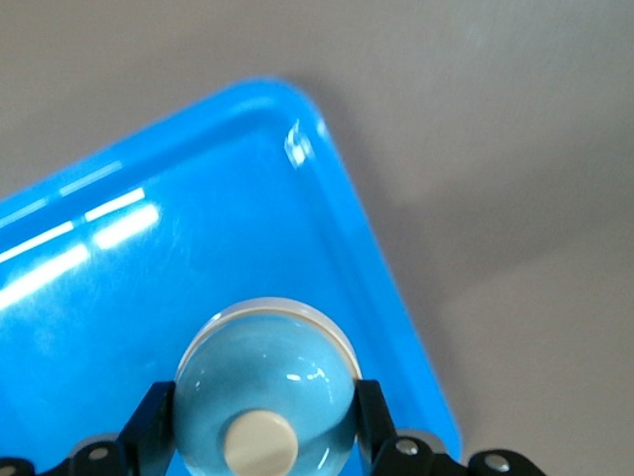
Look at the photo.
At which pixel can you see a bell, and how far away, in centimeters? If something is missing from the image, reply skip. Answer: (265, 423), 12 centimetres
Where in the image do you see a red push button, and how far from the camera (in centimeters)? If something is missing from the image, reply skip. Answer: skip
